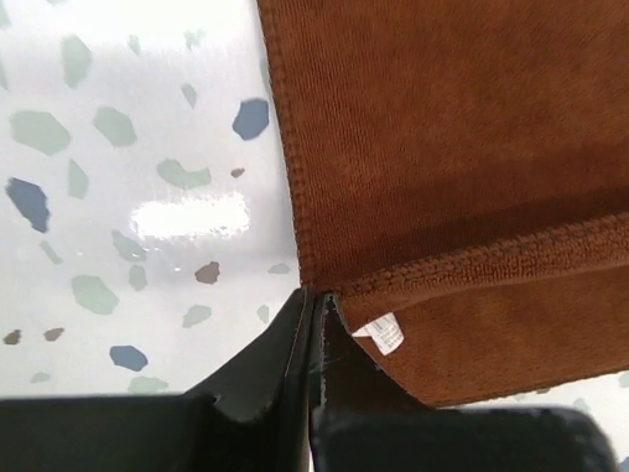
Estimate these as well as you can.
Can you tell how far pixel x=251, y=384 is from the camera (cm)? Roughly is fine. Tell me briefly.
Around 8 cm.

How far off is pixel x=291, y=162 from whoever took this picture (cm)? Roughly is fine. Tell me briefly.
17 cm.

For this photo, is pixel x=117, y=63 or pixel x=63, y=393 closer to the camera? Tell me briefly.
The closer one is pixel x=117, y=63.

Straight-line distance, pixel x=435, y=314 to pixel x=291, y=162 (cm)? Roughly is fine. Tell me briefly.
~8 cm

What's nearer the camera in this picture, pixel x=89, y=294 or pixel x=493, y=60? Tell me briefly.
That's pixel x=493, y=60.

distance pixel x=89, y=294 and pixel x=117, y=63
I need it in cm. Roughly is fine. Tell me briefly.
approx 9 cm

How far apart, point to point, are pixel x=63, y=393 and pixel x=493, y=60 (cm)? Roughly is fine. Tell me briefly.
Best guess: 22 cm.

